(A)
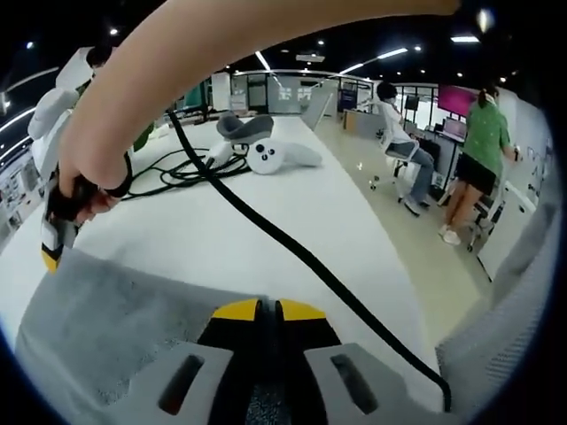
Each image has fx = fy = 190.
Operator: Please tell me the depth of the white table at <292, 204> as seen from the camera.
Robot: The camera sees the white table at <292, 204> at a depth of 235 millimetres.
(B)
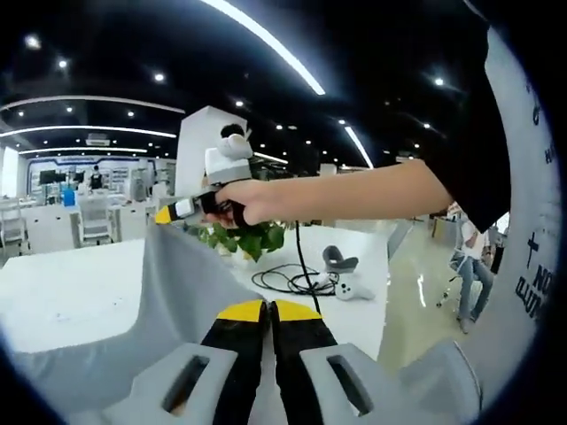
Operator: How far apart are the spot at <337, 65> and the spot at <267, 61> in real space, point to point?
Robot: The vector from the spot at <337, 65> to the spot at <267, 61> has a length of 1095 millimetres.
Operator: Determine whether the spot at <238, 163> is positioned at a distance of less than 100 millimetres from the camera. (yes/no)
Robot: No.
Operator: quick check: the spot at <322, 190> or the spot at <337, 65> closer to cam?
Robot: Between the spot at <337, 65> and the spot at <322, 190>, the nearer to the camera turns out to be the spot at <322, 190>.
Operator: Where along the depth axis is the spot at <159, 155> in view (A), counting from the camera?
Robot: Seen from the camera, the spot at <159, 155> in view (A) lies at a depth of 502 millimetres.
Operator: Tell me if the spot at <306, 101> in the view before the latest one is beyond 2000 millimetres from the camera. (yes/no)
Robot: Yes.
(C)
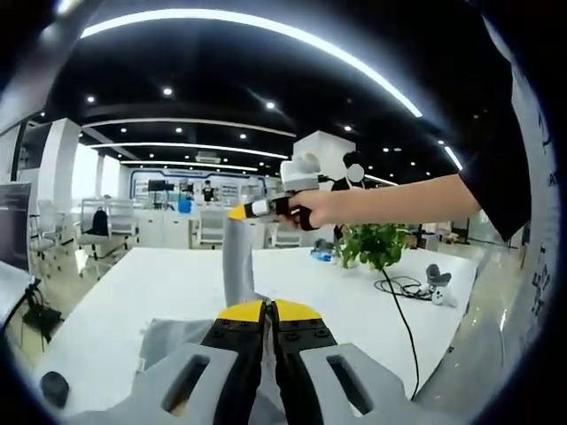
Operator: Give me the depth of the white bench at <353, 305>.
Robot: The white bench at <353, 305> is at a depth of 562 millimetres.
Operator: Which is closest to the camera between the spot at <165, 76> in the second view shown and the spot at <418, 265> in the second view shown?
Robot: Between the spot at <418, 265> in the second view shown and the spot at <165, 76> in the second view shown, the nearer to the camera turns out to be the spot at <165, 76> in the second view shown.
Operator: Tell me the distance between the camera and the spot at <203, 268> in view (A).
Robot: Measured from the camera, the spot at <203, 268> in view (A) is 150 millimetres away.
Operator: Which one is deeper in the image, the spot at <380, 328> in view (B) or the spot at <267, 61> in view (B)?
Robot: Depth comparison of the spot at <267, 61> in view (B) and the spot at <380, 328> in view (B): the farther is the spot at <267, 61> in view (B).
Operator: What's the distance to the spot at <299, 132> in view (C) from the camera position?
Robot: The z-distance from the camera to the spot at <299, 132> in view (C) is 4142 millimetres.
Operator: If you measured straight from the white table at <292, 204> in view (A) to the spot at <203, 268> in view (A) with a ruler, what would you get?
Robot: In the real scene, the white table at <292, 204> in view (A) and the spot at <203, 268> in view (A) are separated by 134 millimetres, point to point.
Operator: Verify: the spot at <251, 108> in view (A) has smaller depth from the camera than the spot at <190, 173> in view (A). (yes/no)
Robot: No.
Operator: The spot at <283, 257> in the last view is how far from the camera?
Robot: The camera is separated from the spot at <283, 257> in the last view by 1139 millimetres.
